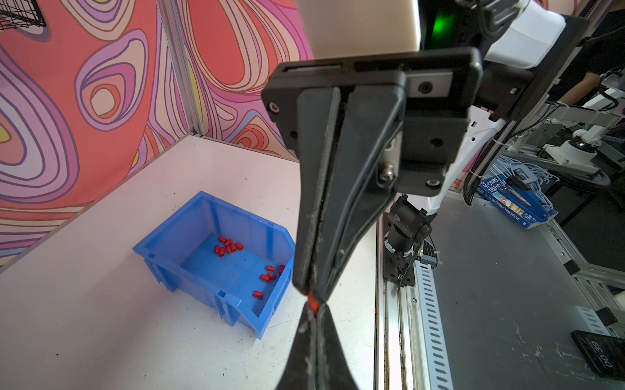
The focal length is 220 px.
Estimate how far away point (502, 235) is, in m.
0.640
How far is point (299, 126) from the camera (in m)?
0.099
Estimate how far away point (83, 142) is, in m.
0.530
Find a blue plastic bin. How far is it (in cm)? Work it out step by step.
Pixel: (176, 249)
Endpoints: (160, 225), (285, 291)
Size in pixels = √((285 − 160)² + (291 − 225)²) = 141 px
Physical size ≈ 25.3 cm
Distance = focal length × physical size / size in pixels = 220 × 25.3 / 141 = 39.5 cm
